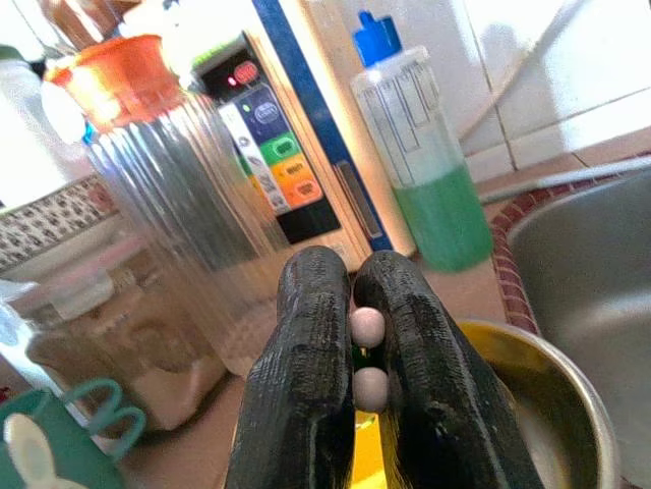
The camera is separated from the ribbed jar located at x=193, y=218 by 273 millimeters.
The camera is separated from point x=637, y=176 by 360 millimeters.
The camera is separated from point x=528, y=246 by 371 millimeters.
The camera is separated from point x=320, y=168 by 331 millimeters.
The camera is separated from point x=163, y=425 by 290 millimeters.
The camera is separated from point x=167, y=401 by 290 millimeters.
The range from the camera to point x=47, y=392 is 239 millimeters.
